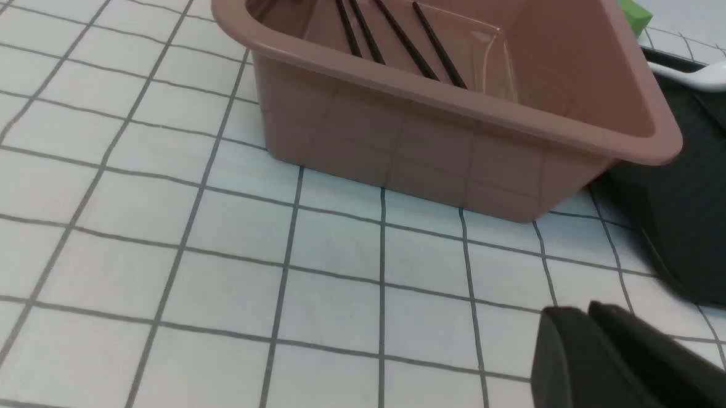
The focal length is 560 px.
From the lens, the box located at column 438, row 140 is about 27 cm away.
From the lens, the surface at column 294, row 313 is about 25 cm away.
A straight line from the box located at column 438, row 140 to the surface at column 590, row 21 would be 17 cm long.
